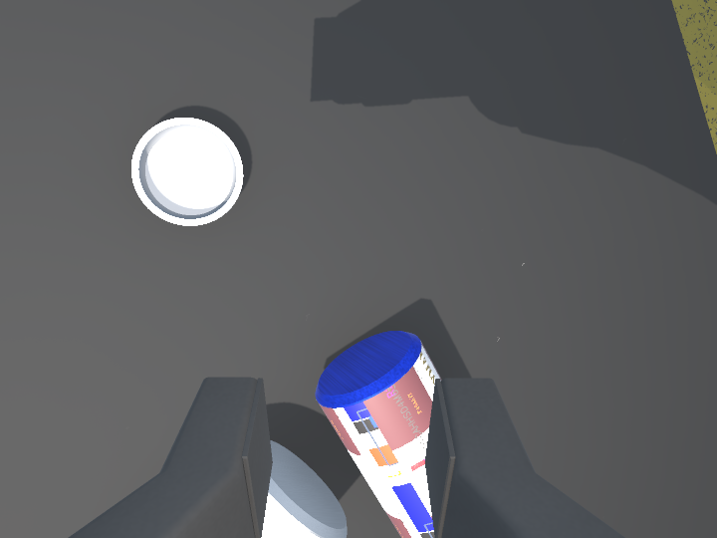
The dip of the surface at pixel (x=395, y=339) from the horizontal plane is 90°.
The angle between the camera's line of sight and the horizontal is 73°.
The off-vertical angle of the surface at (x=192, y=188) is 90°.
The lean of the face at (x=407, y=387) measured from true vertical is 72°.
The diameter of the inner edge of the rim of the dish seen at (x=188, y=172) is 48 millimeters.
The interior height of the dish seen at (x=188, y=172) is 13 millimeters.
